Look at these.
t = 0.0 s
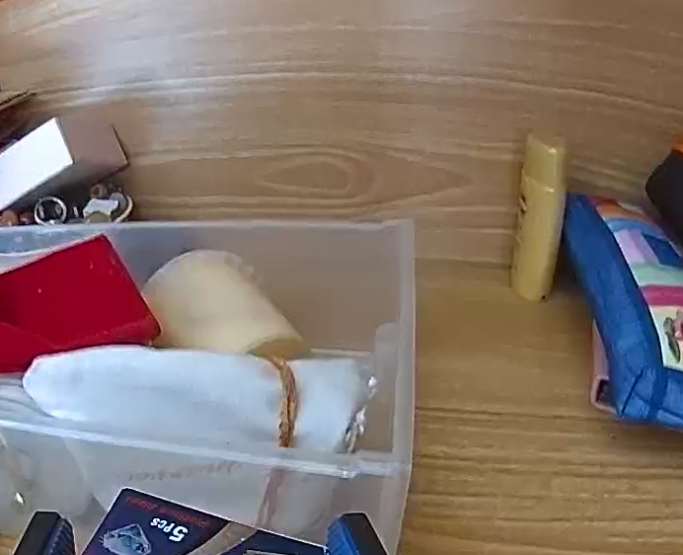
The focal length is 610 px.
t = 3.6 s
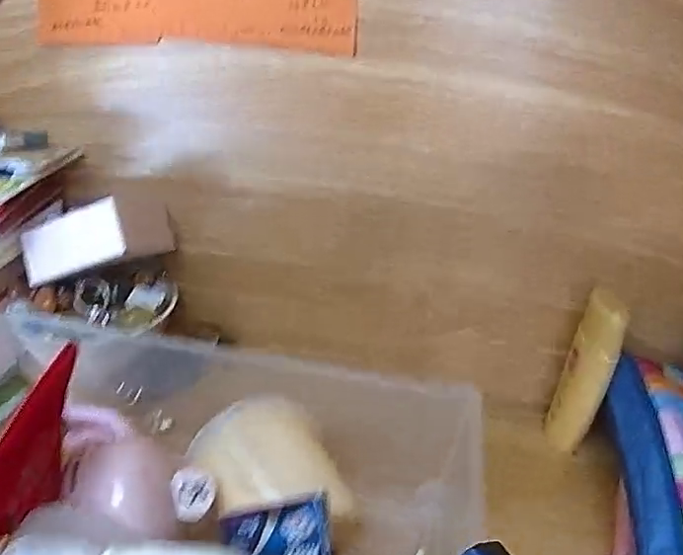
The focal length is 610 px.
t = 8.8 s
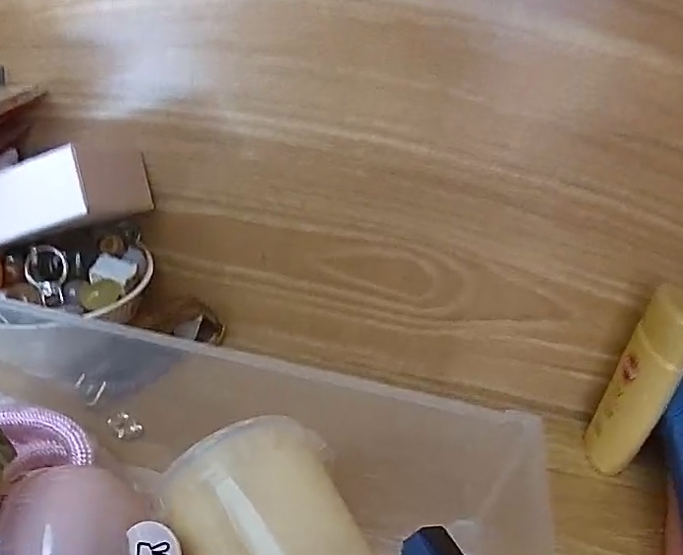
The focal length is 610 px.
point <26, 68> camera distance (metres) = 0.298
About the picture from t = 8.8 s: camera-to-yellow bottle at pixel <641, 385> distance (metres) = 0.282
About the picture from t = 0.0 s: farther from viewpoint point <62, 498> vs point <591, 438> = point <591, 438>
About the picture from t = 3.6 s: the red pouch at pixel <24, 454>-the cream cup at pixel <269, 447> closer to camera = red pouch
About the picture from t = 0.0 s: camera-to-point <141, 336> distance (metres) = 0.206
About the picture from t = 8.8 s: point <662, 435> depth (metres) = 0.284
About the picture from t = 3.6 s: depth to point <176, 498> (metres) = 0.228
